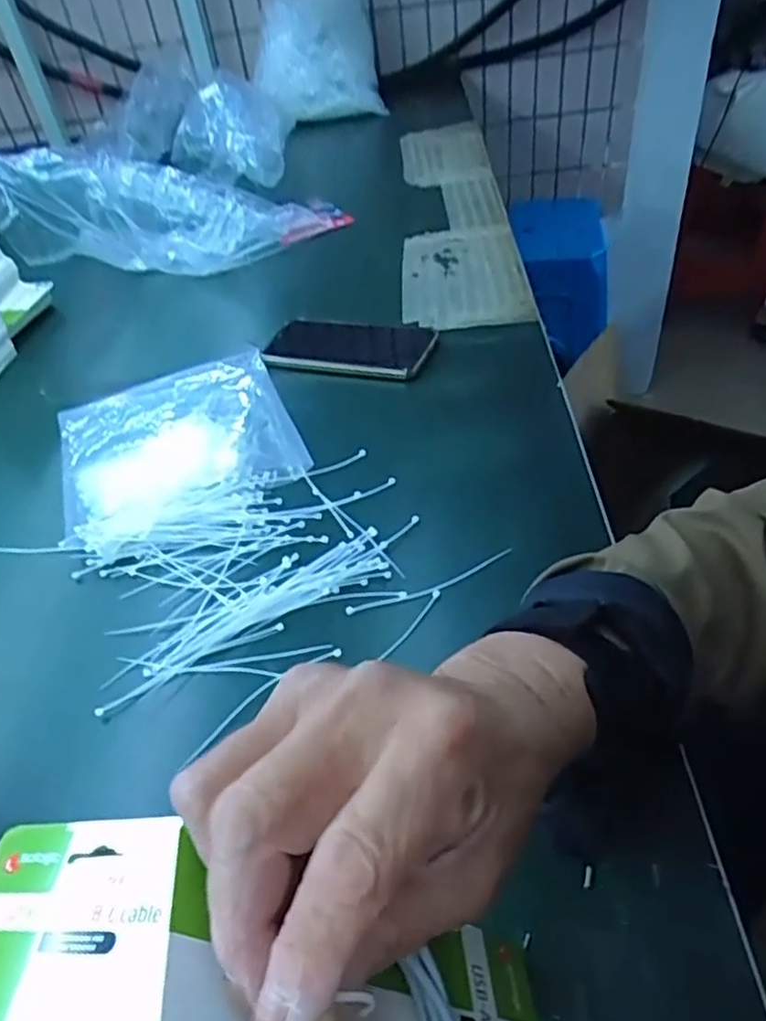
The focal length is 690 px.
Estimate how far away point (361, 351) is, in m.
0.654
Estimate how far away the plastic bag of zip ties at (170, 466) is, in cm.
59.1
